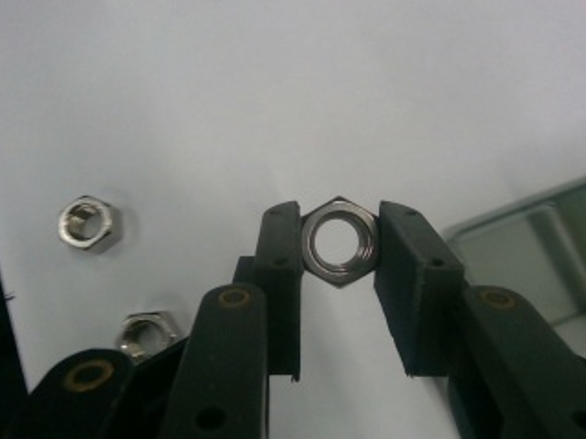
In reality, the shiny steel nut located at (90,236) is 2 centimeters wide.
